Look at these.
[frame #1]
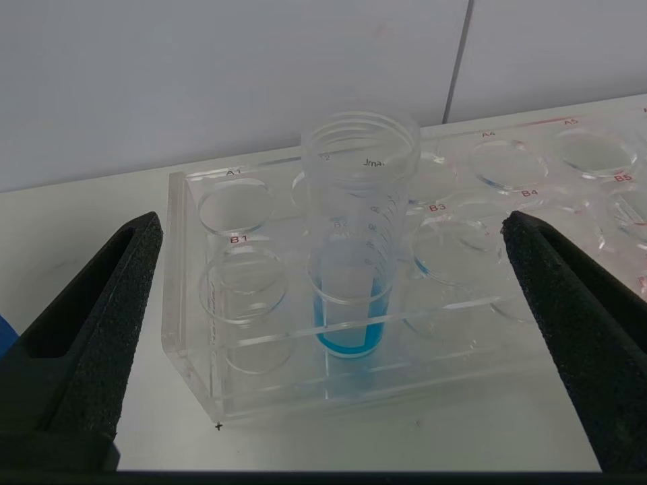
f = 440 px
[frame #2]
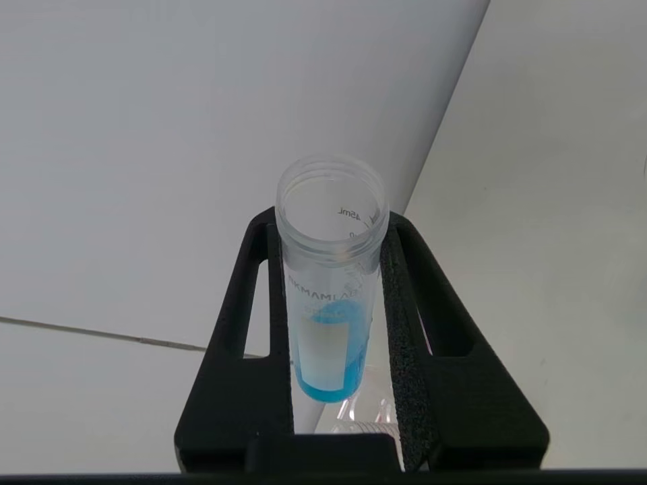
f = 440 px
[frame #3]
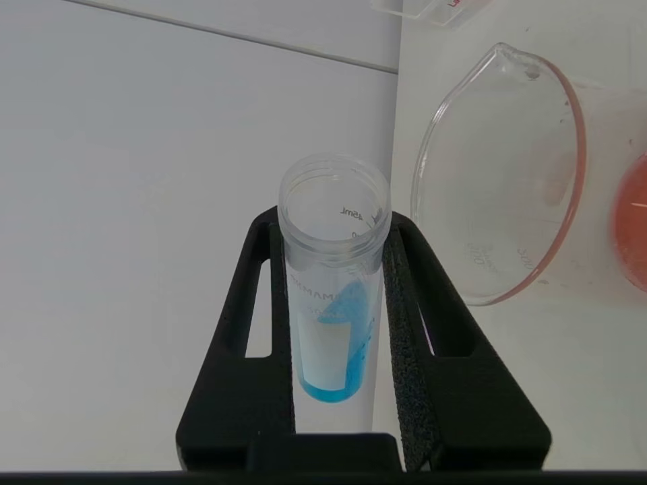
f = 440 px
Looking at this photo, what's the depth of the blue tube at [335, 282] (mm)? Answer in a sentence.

It's about 120 mm away.

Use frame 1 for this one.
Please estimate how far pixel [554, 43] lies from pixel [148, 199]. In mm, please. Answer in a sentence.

They're about 285 mm apart.

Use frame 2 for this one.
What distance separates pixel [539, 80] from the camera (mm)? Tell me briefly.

361 mm, roughly.

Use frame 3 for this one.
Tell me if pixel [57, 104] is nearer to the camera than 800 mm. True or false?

true

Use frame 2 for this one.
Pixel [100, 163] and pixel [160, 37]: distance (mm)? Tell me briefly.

approx 96 mm

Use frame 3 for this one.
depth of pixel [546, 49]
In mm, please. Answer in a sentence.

It's 280 mm away.

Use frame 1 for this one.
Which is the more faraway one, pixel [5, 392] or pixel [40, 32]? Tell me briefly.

Probably pixel [40, 32].

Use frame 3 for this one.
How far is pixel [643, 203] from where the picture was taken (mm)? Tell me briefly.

204 mm.

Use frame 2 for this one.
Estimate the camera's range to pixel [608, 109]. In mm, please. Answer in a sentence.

Its depth is about 312 mm.

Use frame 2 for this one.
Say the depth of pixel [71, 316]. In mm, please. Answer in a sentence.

It's 308 mm away.

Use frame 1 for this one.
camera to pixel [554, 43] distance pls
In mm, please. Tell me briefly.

Approximately 291 mm.

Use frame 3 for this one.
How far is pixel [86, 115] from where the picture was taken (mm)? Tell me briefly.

About 362 mm.

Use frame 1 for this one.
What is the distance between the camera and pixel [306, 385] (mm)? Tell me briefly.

Maybe 209 mm.

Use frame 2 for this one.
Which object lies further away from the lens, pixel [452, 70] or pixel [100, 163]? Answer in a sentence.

Pixel [452, 70] is deeper.

